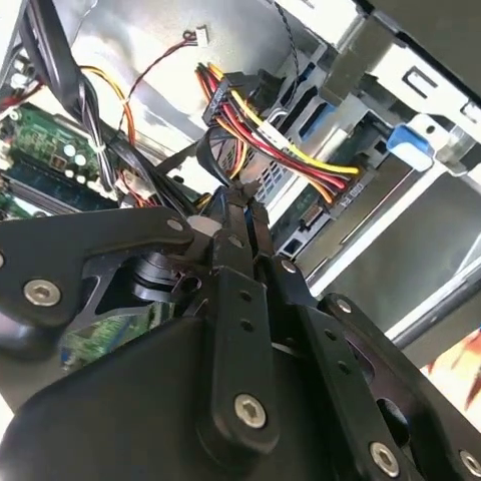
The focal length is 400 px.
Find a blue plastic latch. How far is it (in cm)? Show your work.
Pixel: (406, 144)
Edge pixels: (391, 134), (432, 162)
Span in the image = sqrt((432 - 391)**2 + (162 - 134)**2) = 50 px
Real span ~ 1.8 cm
Distance = focal length * real span / span in the image = 400 * 1.8 / 50 = 14.4 cm
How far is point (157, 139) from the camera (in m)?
0.309
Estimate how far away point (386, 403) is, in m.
0.100
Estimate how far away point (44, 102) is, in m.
0.281
